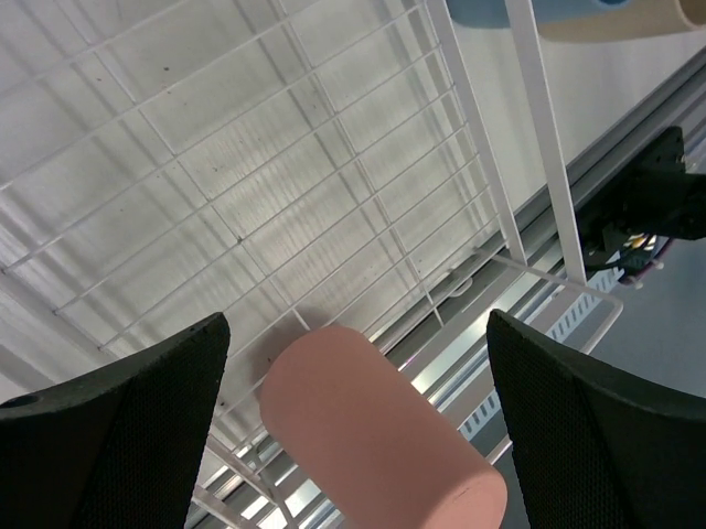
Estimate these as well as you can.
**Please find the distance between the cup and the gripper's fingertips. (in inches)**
3.5 inches

